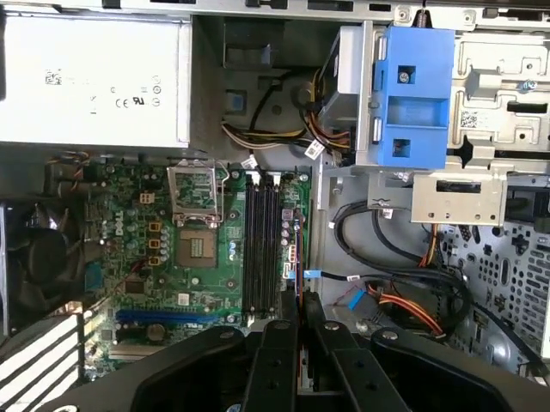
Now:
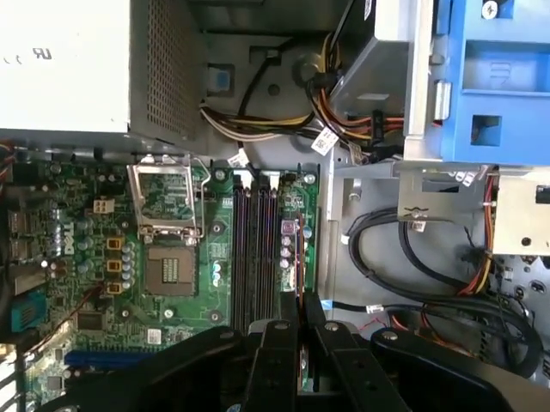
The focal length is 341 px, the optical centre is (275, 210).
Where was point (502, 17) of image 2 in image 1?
[409, 83]
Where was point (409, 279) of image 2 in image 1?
[380, 255]
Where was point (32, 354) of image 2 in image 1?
[90, 312]
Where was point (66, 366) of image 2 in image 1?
[117, 320]
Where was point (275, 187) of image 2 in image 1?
[277, 184]
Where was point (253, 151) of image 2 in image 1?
[261, 156]
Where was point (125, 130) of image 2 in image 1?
[184, 146]
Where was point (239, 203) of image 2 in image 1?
[250, 196]
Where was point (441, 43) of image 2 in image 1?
[377, 95]
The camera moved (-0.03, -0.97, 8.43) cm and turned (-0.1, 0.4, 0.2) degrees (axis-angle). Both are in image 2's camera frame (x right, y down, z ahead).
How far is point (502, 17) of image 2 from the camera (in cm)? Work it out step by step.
Same point in image 1: (409, 83)
Lens distortion: small
Corrected for the turn = (409, 83) rotated by (0.1, -0.4, -0.2) degrees = (406, 82)
Parallax in x = 406 - 502 = -96 px
Pixels from centre = 406 - 275 = 131 px
Depth = (focal length * move right - pixels from centre * move ahead) / parallax = (341 * (-0.03) - 131 * 8.43) / (-96) = (-10.23 - 1104.33) / (-96) = -1114.56 / (-96) = 11.6 cm
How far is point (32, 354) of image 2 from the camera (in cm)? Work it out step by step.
Same point in image 1: (90, 312)
Lens distortion: small
Corrected for the turn = (90, 312) rotated by (0.1, -0.4, -0.2) degrees = (87, 312)
Parallax in x = 87 - 32 = 55 px
Pixels from centre = 87 - 275 = -188 px
Depth = (focal length * move right - pixels from centre * move ahead) / parallax = (341 * (-0.03) - (-188) * 8.43) / 55 = (-10.23 - (-1584.84)) / 55 = 1574.61 / 55 = 28.6 cm
